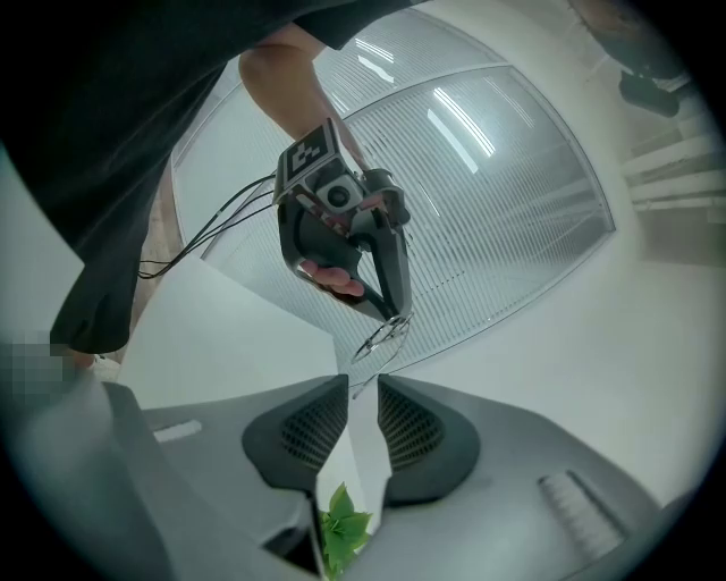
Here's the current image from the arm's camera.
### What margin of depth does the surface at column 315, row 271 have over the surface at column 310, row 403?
3.1 in.

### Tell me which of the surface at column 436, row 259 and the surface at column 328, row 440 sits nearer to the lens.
The surface at column 328, row 440.

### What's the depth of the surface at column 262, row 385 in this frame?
14.7 in.

